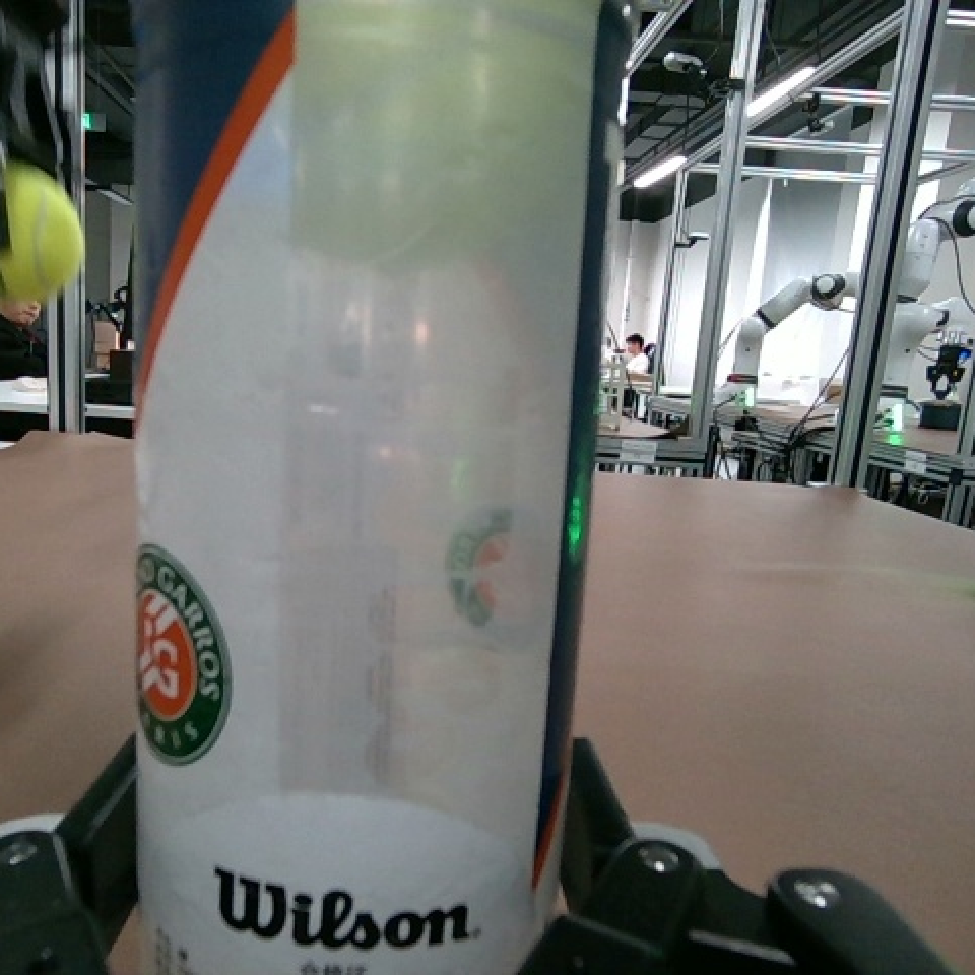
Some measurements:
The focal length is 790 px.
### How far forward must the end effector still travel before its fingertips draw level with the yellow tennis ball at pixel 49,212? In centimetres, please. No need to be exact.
17 centimetres more.

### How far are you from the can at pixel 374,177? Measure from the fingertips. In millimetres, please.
That's about 125 millimetres.

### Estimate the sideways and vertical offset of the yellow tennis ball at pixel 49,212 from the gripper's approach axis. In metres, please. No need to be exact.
It's 0.14 metres left and 0.16 metres up in the gripper's frame.

